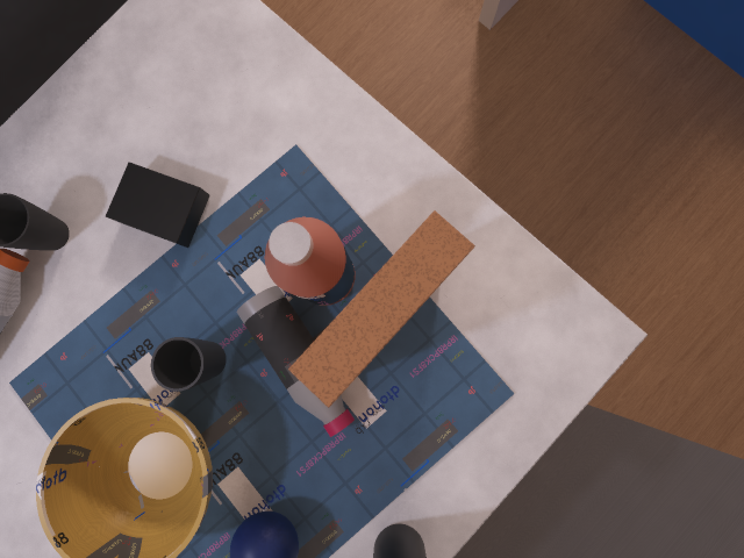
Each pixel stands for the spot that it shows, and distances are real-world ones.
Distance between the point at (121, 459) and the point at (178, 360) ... 12.5 centimetres
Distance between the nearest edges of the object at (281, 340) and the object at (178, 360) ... 3.8 centimetres
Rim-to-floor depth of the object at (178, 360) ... 7.6 centimetres
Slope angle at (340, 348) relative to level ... 0 deg
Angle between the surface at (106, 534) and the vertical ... 28 deg
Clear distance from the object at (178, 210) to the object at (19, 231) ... 5.6 centimetres
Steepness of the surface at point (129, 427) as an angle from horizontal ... 51 deg
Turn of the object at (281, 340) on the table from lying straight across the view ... 56 deg
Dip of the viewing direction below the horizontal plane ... 83 deg
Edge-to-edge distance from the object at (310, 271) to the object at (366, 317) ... 3.0 centimetres
